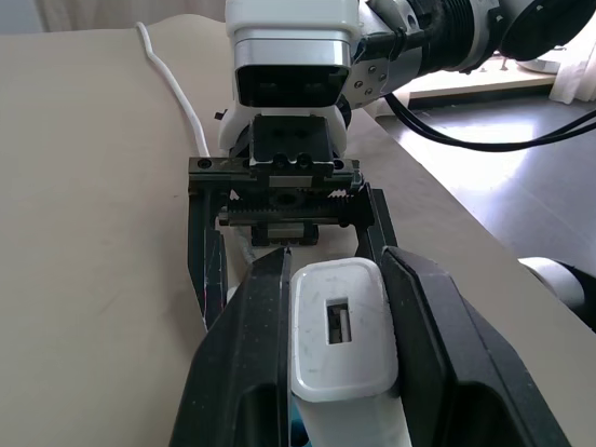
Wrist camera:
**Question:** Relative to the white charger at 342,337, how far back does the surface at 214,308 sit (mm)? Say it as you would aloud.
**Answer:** Seventy-five millimetres.

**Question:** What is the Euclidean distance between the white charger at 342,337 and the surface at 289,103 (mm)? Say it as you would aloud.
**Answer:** One hundred eleven millimetres.

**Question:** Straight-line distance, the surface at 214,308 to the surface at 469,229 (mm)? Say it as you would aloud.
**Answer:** One hundred sixty millimetres.

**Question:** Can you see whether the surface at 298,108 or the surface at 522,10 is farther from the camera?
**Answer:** The surface at 522,10.

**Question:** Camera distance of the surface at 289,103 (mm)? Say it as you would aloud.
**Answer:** One hundred sixty-eight millimetres.

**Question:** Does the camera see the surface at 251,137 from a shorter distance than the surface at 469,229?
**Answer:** Yes.

